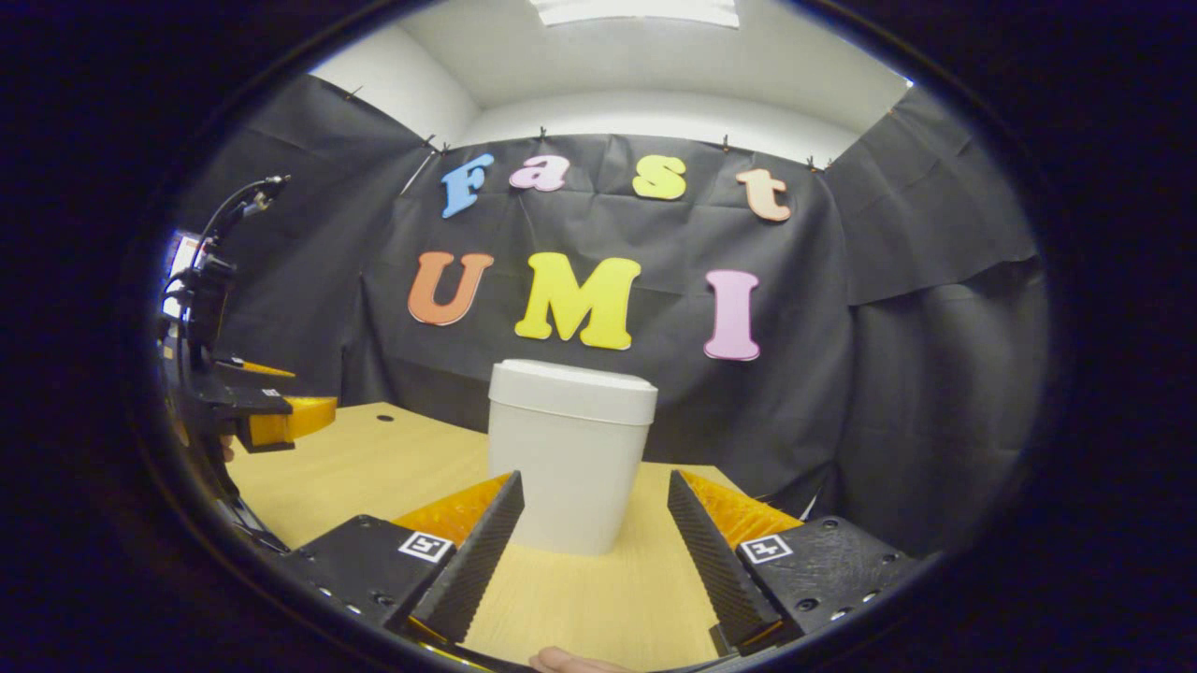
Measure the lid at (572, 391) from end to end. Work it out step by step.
Actual size ≈ 18.5 cm
Endpoints: (491, 379), (654, 404)
Size in pixels = √((654 − 491)² + (404 − 379)²) = 165 px
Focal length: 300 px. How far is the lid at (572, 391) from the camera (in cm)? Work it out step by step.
Depth = focal length × actual size ÷ size in pixels = 300 × 18.5 ÷ 165 = 33.6 cm
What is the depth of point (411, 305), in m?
0.898
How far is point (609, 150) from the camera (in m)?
0.955
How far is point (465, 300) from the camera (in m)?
0.898
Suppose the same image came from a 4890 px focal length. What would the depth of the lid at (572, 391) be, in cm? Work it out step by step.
Depth = focal length × actual size ÷ size in pixels = 4890 × 18.5 ÷ 165 = 548.3 cm
